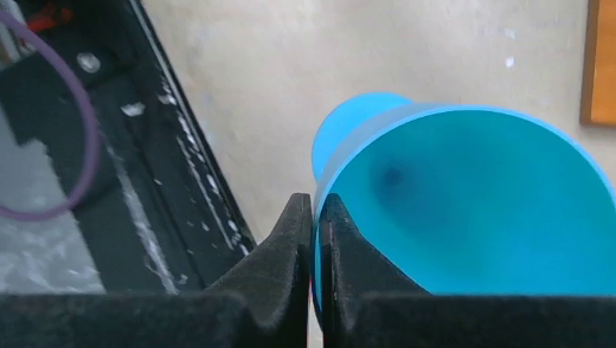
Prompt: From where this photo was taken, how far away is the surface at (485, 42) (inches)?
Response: The surface at (485, 42) sits about 14.9 inches away.

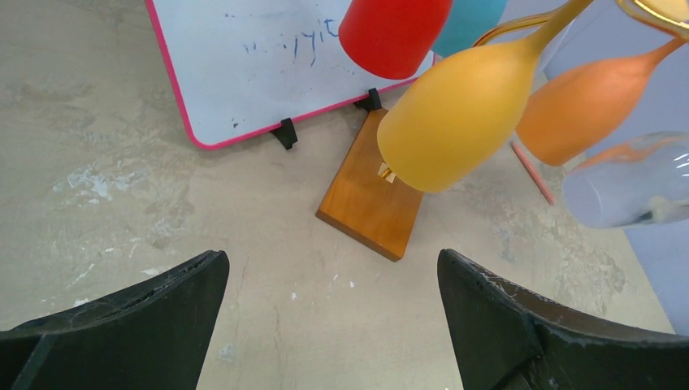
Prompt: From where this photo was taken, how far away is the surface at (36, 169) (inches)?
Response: The surface at (36, 169) sits about 13.0 inches away.

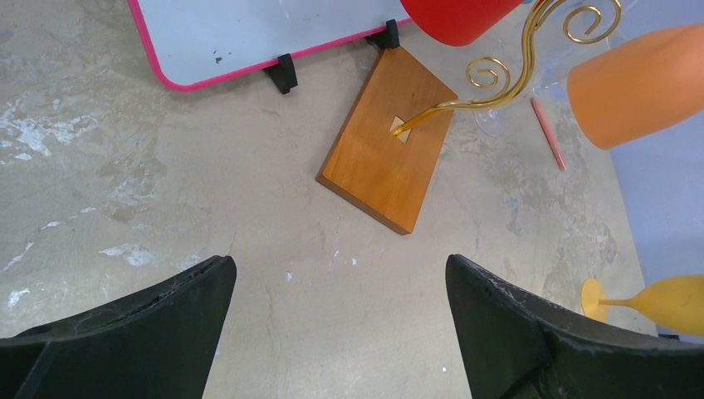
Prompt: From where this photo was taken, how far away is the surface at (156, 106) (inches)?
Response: The surface at (156, 106) sits about 12.0 inches away.

